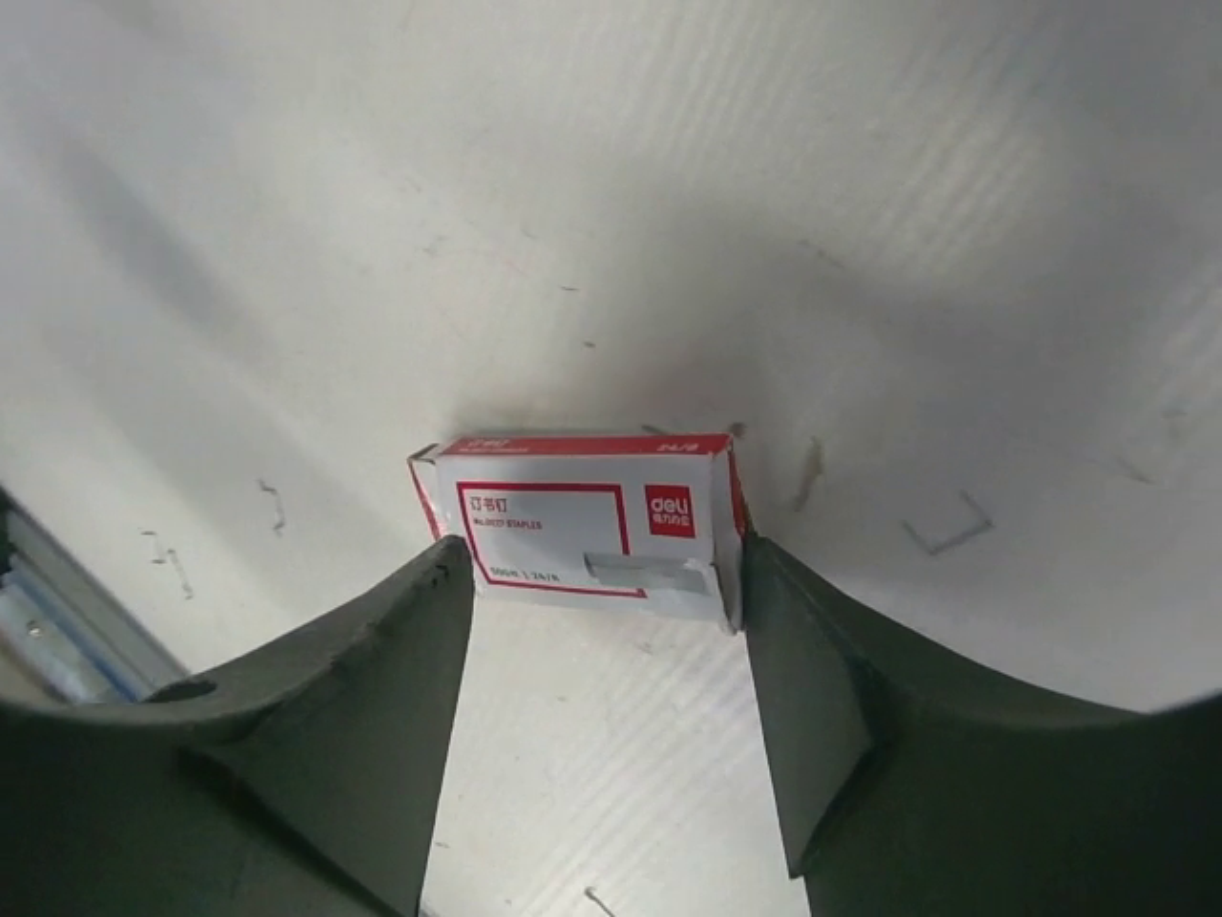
How wide is the box seen at (x=621, y=524), for grasping purposes? No need to be exact. Say it as you would aloud.

four centimetres

